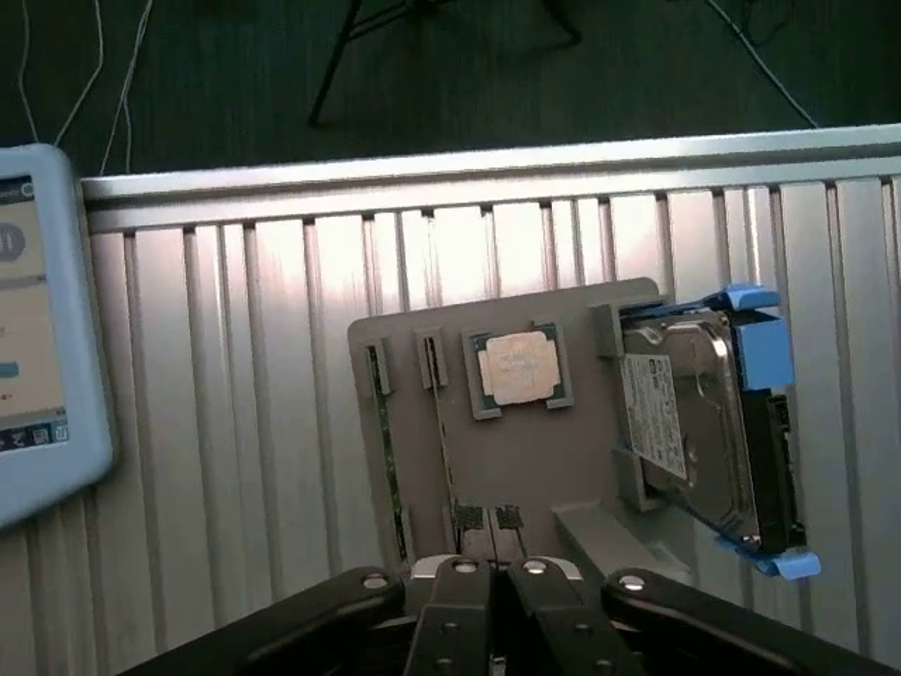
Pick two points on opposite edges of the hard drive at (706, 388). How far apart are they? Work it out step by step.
Physical size ≈ 10.1 cm
Edge pixels: (700, 307), (719, 532)
Size in the image = sqrt((719 - 700)^2 + (532 - 307)^2) = 226 px
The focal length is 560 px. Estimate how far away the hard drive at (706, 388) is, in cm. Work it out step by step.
Distance from the camera = focal length * physical size / size in the image = 560 * 10.1 / 226 = 25.0 cm
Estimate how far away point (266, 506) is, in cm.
36.6
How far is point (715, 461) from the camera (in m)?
0.24
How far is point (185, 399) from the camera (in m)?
0.36
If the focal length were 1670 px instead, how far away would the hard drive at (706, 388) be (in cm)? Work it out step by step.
Distance from the camera = focal length * physical size / size in the image = 1670 * 10.1 / 226 = 74.6 cm
